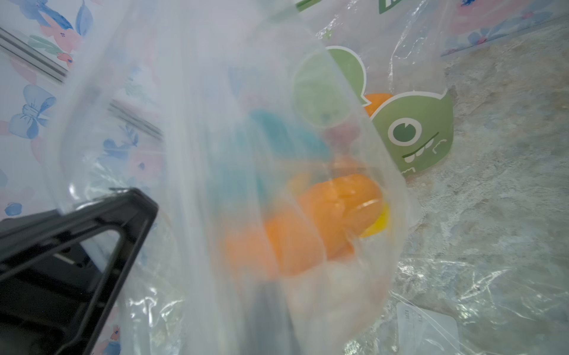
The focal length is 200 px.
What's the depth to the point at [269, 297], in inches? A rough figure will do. 3 inches
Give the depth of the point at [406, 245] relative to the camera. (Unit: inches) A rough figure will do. 13 inches
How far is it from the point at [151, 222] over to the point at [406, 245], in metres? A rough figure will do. 0.39 metres
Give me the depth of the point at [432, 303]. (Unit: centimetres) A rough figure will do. 30 centimetres
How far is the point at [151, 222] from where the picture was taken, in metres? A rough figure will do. 0.10 metres
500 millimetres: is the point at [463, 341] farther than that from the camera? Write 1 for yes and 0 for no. 0
